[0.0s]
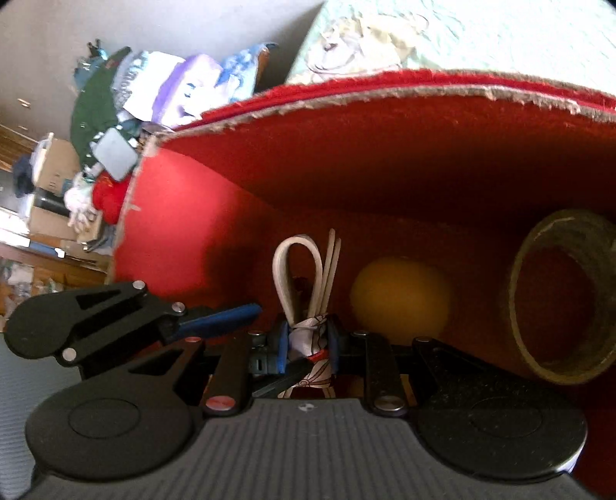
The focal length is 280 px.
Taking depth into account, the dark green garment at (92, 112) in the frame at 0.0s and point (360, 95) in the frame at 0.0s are 55 centimetres apart.
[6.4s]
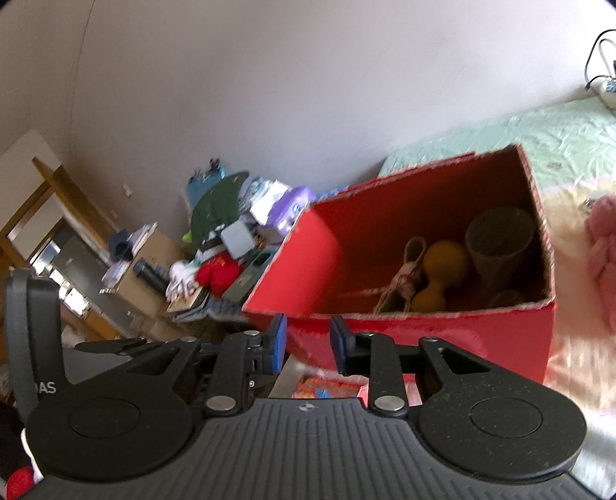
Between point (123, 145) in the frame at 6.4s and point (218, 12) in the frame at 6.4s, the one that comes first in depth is point (218, 12) in the frame at 6.4s.
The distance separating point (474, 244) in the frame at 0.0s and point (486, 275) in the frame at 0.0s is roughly 2 centimetres.
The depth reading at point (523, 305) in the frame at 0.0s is 13 centimetres.
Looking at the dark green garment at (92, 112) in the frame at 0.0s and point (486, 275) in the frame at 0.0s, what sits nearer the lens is point (486, 275) in the frame at 0.0s.
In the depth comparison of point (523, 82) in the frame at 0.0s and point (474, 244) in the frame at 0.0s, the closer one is point (523, 82) in the frame at 0.0s.
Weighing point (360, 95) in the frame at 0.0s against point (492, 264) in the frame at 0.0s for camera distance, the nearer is point (360, 95) in the frame at 0.0s.
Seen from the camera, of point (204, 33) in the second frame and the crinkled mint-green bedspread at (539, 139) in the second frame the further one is point (204, 33) in the second frame.
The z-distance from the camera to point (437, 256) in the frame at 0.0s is 17 centimetres.
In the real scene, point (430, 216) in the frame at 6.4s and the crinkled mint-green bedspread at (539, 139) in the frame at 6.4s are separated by 31 centimetres, point to point.
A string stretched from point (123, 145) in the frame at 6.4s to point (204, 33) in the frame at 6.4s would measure 80 centimetres.
